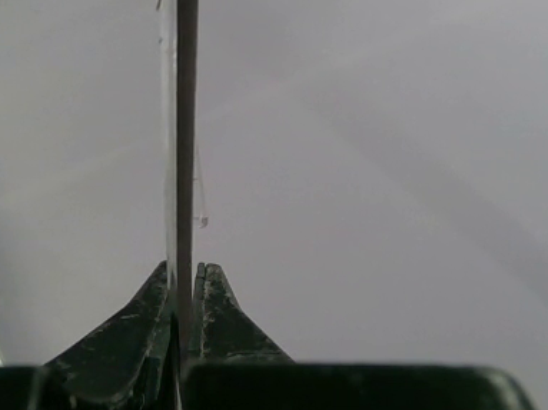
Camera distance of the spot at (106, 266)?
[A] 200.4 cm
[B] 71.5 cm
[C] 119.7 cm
B
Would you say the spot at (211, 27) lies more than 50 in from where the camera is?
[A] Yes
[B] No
B
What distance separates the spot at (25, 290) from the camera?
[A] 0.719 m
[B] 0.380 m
A
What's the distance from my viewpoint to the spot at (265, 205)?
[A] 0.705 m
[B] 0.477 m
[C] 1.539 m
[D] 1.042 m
A
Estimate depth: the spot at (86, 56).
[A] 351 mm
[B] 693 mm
B
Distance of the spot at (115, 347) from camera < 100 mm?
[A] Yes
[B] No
A
